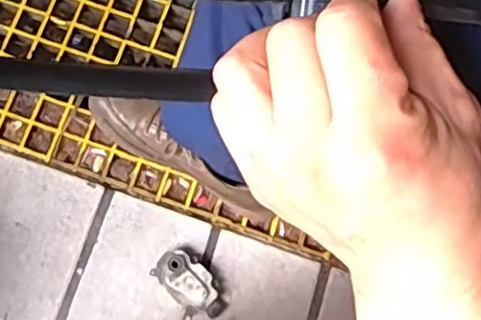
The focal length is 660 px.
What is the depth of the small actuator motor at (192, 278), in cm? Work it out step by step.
Edge pixels: (162, 254), (220, 313)
Actual size ≈ 10.2 cm
Size in the image = √((220 − 162)² + (313 − 254)²) = 83 px
Distance from the camera = focal length × actual size ÷ size in the image = 660 × 10.2 ÷ 83 = 81.1 cm
